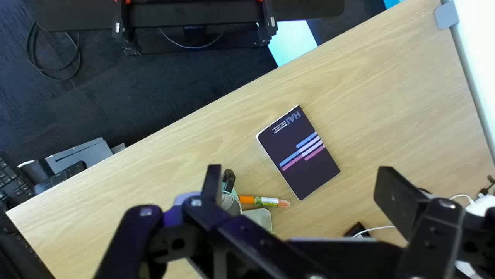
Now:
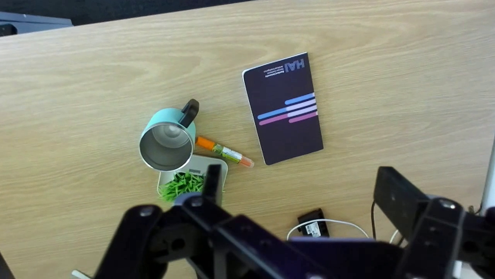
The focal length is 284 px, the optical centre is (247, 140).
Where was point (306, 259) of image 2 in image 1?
on the gripper
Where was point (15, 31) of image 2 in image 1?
[85, 165]
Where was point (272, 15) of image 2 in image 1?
[264, 89]
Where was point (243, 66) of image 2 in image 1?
[255, 131]
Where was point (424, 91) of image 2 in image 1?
[401, 99]
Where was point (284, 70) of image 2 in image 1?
[286, 123]
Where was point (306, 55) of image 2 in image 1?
[299, 106]
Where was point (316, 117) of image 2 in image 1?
[325, 149]
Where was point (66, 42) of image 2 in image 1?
[125, 160]
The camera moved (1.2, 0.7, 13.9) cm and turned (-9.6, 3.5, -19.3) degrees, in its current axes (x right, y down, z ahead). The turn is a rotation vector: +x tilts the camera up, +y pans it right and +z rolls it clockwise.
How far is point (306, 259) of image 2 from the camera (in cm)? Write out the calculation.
Match in image 1: it moves with the camera, so can't triangulate
Depth ≈ 7.6 cm
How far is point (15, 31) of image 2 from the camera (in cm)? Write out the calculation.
Match in image 1: (85, 165)
Lens distortion: small
With the camera's turn undone = (85, 165) rotated by (9.6, -3.5, 19.3) degrees = (68, 57)
Disparity in x = 68 - 15 = 53 px
Pixels from centre = 68 - 247 = -179 px
Depth = (focal length × move right - pixels from centre × move ahead) / disparity = (284 × 1.2 - (-179) × 13.9) / 53 = (340.8 - (-2488.1)) / 53 = 2828.9 / 53 = 53.4 cm
